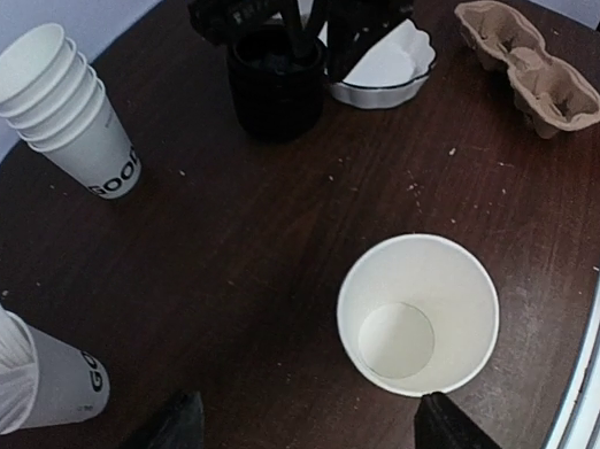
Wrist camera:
1. Suppose the image were accidentally flipped left-to-right. On which side of centre would the white coffee cup @ column 418, row 306 then be, right or left?
(A) left
(B) right
(A)
2. To get the white coffee cup @ column 418, row 306 more centred, should the arm rotate the camera a bit left?
(A) yes
(B) no
(B)
